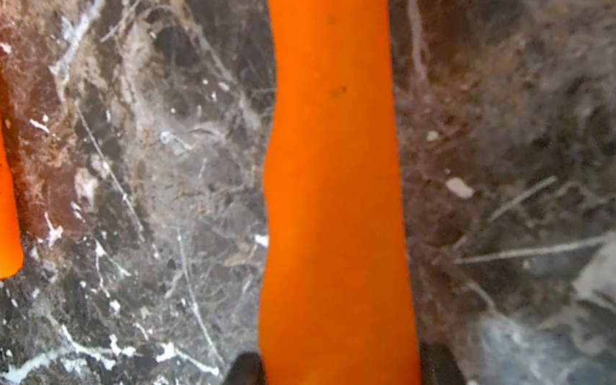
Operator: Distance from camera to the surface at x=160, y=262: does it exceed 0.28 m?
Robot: Nope
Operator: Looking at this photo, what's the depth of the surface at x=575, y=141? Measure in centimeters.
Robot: ~8.4 cm
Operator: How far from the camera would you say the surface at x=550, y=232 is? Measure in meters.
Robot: ~0.093 m
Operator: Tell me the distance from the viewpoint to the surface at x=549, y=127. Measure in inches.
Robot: ~3.4 in
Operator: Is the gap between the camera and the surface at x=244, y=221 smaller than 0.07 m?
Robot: Nope
